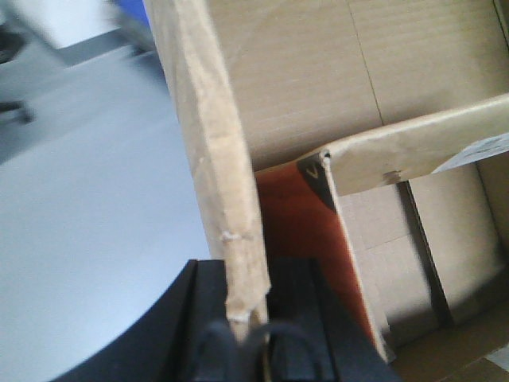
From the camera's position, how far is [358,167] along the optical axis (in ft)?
0.62

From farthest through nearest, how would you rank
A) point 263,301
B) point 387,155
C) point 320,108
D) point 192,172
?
point 320,108 > point 387,155 > point 192,172 > point 263,301

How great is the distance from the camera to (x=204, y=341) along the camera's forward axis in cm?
7.9

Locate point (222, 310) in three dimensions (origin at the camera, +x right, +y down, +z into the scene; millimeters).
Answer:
(-5, 29, 84)

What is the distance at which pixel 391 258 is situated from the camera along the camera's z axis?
11.37 inches

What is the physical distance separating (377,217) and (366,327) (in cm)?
16.1

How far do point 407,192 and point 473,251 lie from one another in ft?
0.23

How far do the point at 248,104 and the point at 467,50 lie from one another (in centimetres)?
18.6

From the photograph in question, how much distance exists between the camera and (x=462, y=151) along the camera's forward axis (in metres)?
0.21

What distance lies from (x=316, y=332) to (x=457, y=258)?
0.876 ft

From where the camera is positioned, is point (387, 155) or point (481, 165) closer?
point (387, 155)

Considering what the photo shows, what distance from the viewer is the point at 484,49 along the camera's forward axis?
31.8 cm

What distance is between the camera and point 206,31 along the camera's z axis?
3.88 inches

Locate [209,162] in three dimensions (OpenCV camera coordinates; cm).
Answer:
(-0.9, -0.3, 9.7)

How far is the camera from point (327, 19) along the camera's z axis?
0.29m

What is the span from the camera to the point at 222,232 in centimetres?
9.1

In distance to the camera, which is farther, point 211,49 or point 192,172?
point 192,172
